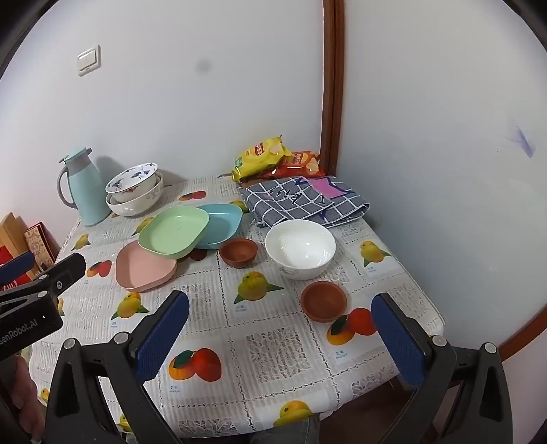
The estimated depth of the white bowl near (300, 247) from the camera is 16 in.
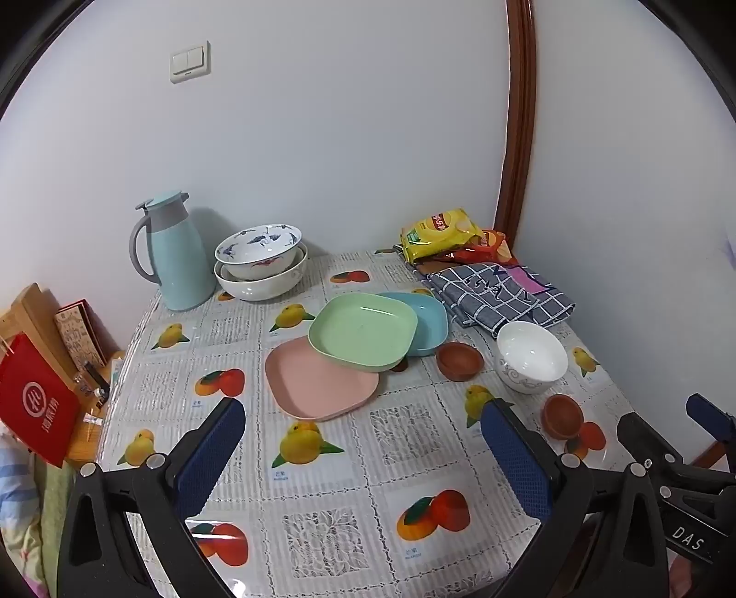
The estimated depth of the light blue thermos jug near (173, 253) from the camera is 17 in.
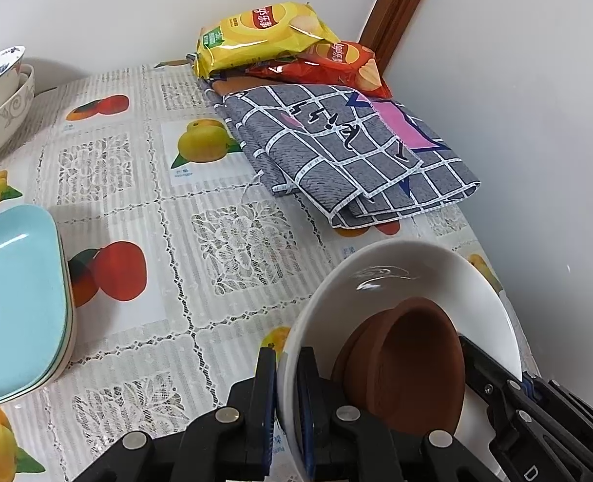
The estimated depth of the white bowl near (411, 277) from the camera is 5 in.
